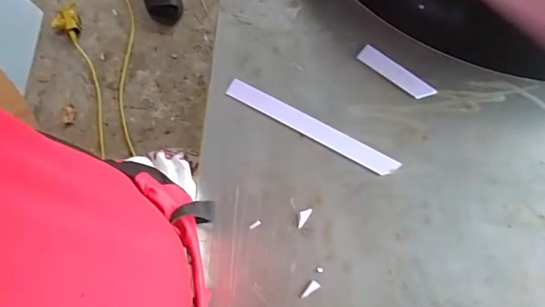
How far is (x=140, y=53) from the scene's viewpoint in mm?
1488

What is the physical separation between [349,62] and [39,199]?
483mm

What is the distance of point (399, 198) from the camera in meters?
0.572

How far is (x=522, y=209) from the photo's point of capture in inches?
22.20

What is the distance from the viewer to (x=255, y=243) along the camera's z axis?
567 mm

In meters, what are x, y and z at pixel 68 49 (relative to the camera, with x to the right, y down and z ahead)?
(-0.695, -0.354, 1.491)

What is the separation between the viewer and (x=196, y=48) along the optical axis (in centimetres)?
147.5

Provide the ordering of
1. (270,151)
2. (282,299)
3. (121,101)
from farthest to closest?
(121,101)
(270,151)
(282,299)

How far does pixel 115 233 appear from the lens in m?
0.300

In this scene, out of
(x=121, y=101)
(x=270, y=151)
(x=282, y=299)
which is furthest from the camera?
(x=121, y=101)

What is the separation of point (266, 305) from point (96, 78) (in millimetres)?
1186

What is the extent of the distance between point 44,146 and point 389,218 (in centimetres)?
43.5

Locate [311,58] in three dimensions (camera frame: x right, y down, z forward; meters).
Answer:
(0.057, -0.138, 0.637)

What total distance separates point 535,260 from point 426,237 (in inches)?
5.29

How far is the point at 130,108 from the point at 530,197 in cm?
122.5

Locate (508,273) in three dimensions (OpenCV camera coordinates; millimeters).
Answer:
(293, 149, 544)

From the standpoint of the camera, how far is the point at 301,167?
23.08 inches

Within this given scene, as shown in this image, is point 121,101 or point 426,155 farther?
point 121,101

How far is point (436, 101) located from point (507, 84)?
0.343ft

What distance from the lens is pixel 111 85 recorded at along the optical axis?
147.3cm

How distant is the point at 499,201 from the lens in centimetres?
56.8

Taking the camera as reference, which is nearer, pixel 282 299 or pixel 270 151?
pixel 282 299

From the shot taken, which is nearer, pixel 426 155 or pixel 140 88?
pixel 426 155
